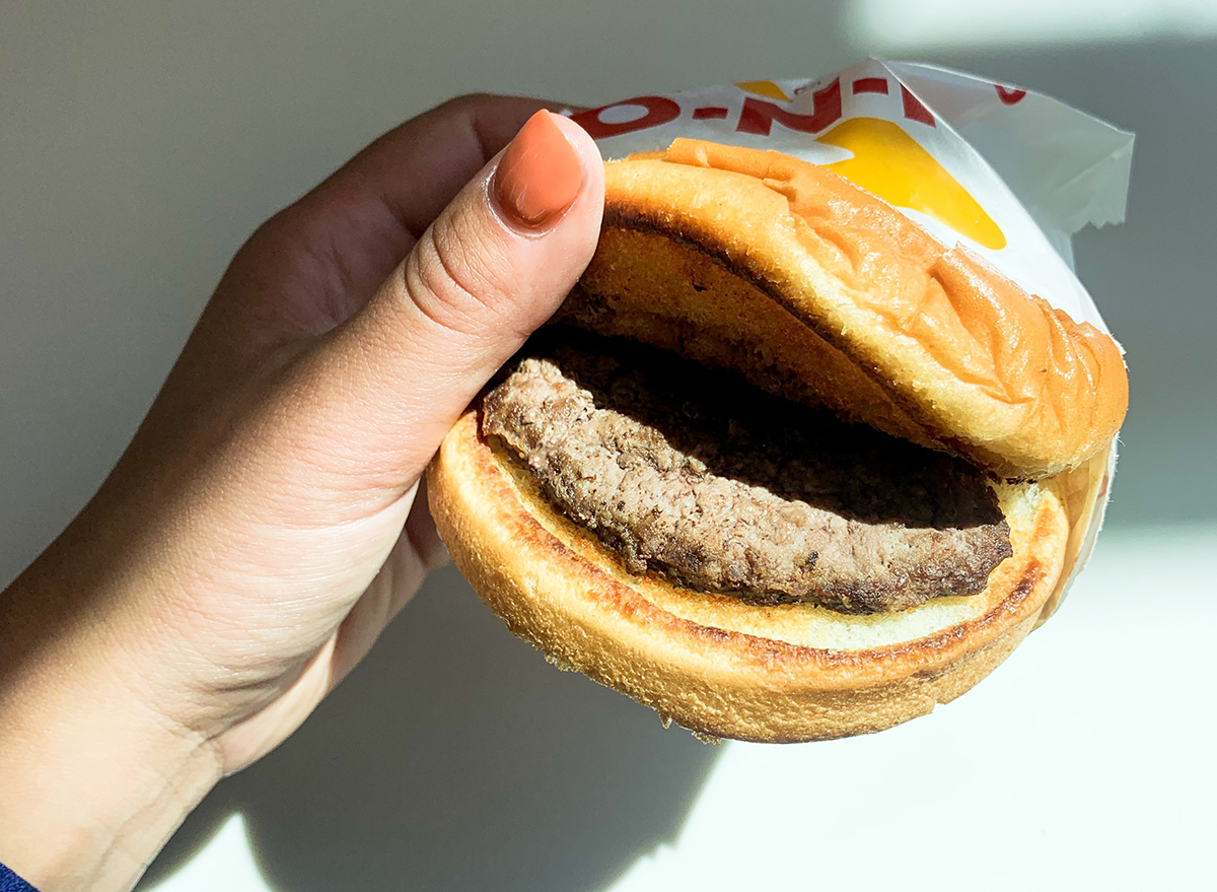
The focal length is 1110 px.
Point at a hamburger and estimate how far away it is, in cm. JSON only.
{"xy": [783, 457], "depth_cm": 16.9}
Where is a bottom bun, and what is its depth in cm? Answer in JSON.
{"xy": [729, 634], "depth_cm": 16.0}
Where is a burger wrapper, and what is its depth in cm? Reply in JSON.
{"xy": [932, 181], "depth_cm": 18.2}
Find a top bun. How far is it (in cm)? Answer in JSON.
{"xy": [844, 310], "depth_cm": 14.5}
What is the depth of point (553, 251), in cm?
16.3
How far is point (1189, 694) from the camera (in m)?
0.256
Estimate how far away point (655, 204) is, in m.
0.155
